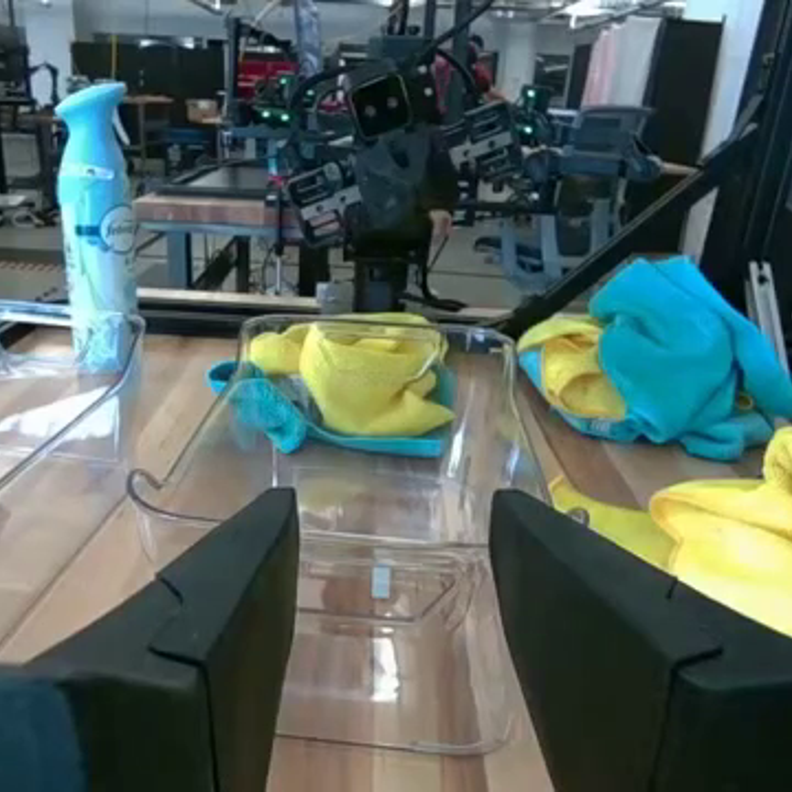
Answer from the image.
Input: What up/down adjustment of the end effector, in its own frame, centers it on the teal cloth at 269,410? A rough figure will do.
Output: Down: 12 centimetres.
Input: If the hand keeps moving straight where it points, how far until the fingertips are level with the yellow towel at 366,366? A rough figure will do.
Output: Approx. 42 centimetres.
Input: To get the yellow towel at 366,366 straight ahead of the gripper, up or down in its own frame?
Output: Down.
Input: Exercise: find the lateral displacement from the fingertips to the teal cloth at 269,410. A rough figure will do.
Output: Left: 6 centimetres.
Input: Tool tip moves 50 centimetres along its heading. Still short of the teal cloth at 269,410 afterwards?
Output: No.
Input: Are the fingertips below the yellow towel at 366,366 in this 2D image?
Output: Yes.
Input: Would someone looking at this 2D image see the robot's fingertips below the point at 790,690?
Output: No.
